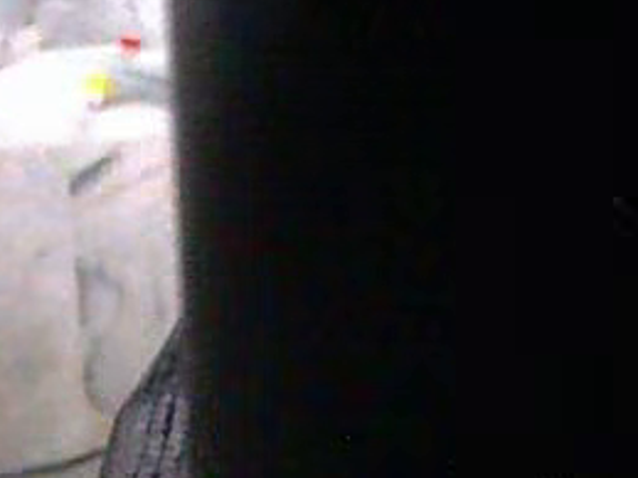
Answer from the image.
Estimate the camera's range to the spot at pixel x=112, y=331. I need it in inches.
44.0 in, roughly.
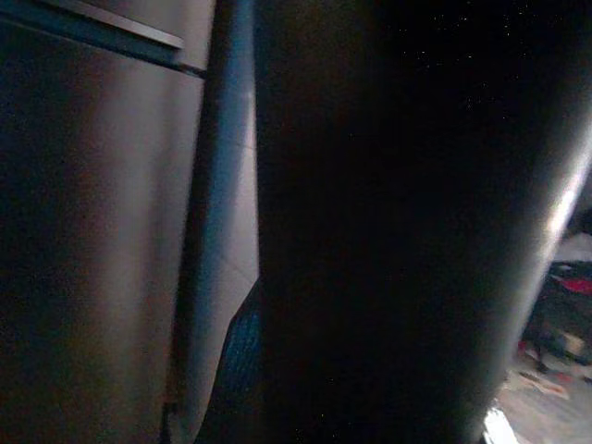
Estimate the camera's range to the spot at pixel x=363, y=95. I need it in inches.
2.6 in, roughly.
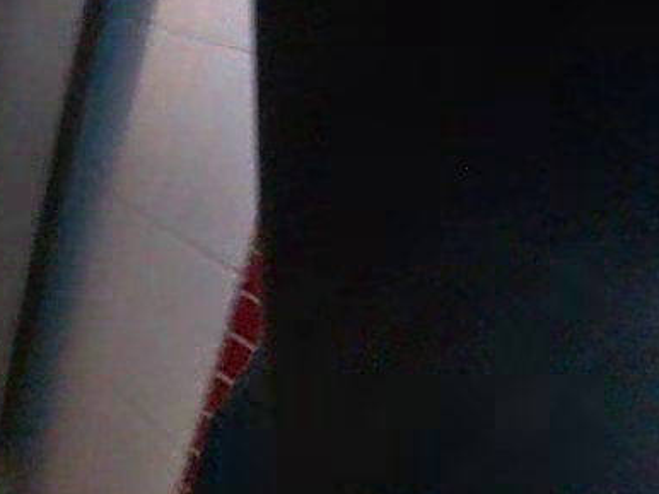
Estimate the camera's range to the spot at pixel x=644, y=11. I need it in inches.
2.2 in, roughly.
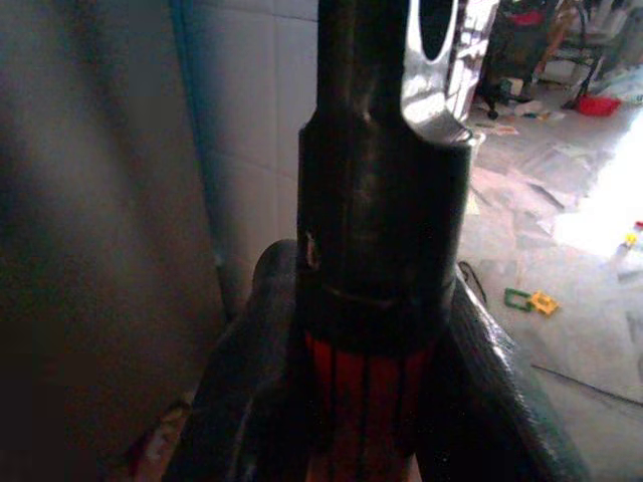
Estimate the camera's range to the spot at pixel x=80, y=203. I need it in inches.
18.9 in, roughly.
